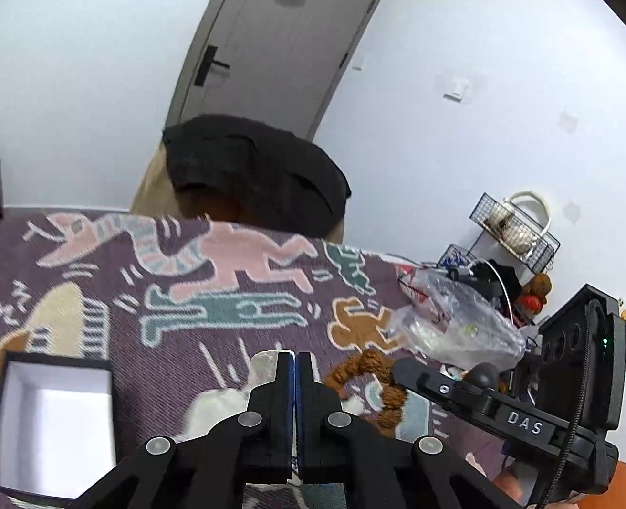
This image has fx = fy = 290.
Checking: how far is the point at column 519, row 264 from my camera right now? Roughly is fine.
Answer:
753 millimeters
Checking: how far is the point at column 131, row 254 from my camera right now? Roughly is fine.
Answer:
360 millimeters
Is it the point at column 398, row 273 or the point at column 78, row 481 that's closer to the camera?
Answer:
The point at column 78, row 481
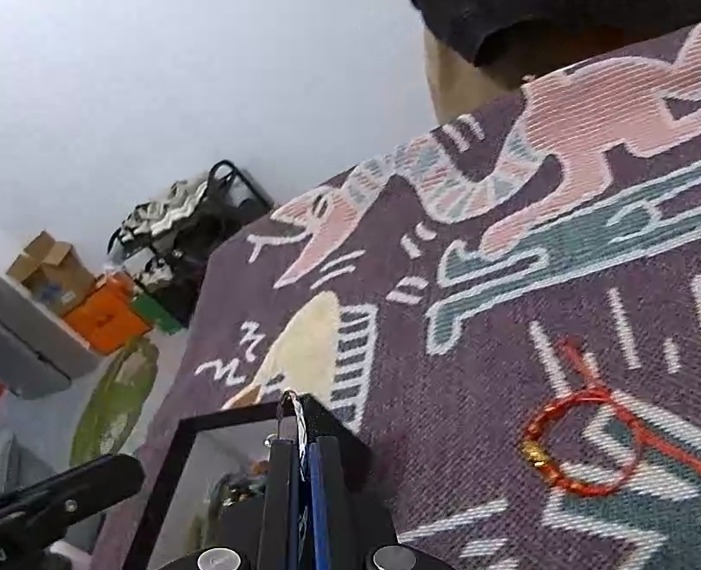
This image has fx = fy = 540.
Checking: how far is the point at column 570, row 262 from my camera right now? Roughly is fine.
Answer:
299 millimeters
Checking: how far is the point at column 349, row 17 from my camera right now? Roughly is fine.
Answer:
1510 millimeters
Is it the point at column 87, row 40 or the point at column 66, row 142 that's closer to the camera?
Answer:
The point at column 87, row 40
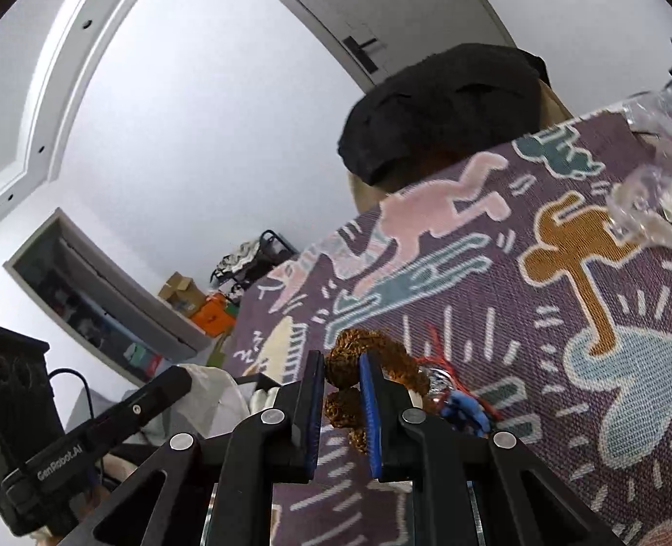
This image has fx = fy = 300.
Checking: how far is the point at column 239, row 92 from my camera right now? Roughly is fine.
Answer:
1402 millimeters
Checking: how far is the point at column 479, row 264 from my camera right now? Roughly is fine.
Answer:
290 millimeters
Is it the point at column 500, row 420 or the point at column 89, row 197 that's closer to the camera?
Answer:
The point at column 500, row 420
